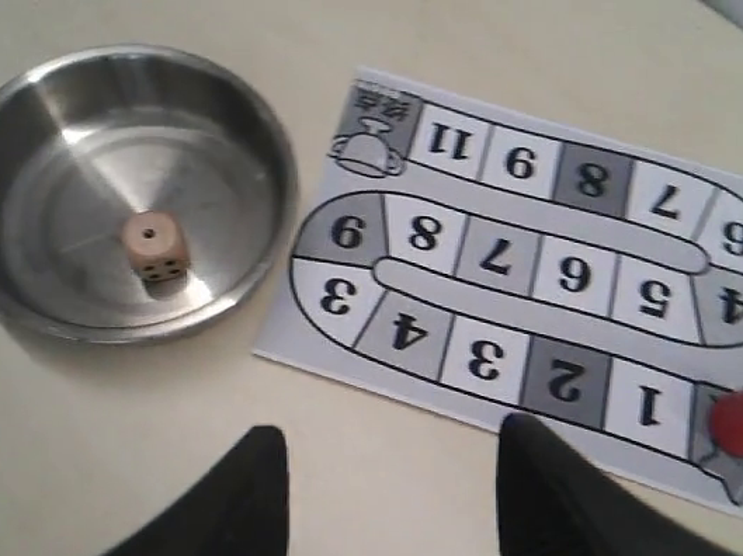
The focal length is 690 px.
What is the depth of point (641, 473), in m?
0.370
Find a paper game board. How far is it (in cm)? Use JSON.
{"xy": [535, 268], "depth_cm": 41.3}
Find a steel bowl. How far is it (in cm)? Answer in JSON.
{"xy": [72, 170], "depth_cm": 40.7}
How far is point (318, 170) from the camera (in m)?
0.427
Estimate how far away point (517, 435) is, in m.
0.107
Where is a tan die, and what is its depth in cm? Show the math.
Position in the image: (150, 250)
Edges: (144, 213), (167, 280)
Apparent size = sqrt((167 - 144)^2 + (280 - 213)^2) = 71 px
Physical size ≈ 3.8 cm
Depth = focal length * physical size / apparent size = 690 * 3.8 / 71 = 36.9 cm
